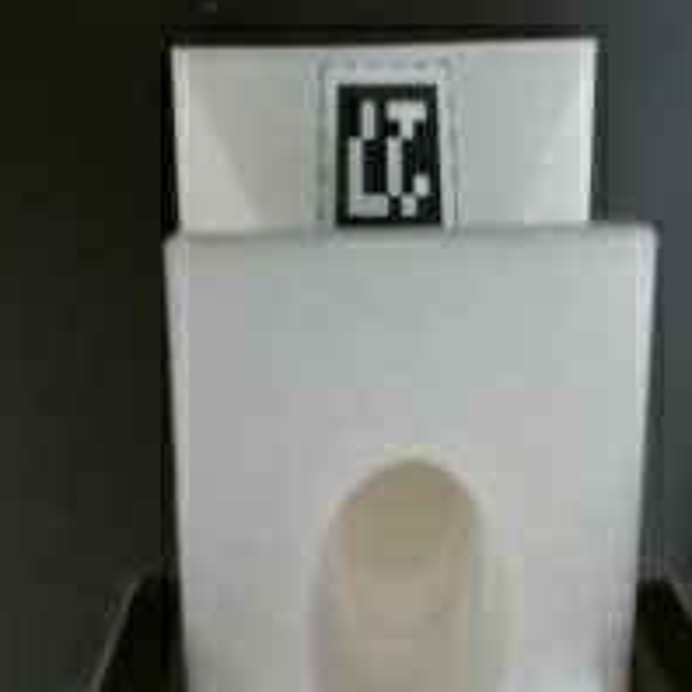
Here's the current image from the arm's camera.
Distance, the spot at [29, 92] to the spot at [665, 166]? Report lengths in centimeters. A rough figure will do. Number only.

14

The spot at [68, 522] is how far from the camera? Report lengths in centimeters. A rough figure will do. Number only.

14

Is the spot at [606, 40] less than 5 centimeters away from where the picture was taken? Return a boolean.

false

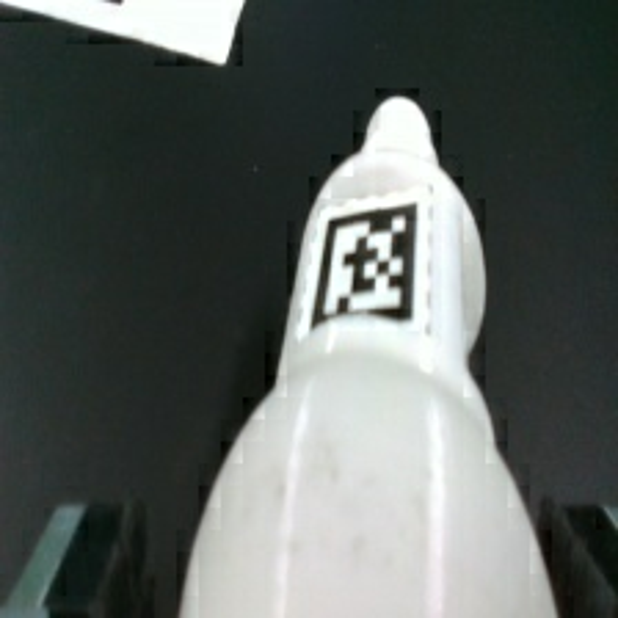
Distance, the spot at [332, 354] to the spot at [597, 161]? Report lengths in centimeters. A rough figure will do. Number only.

14

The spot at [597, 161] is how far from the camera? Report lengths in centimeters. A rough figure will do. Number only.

16

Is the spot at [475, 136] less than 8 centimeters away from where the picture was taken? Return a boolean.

false

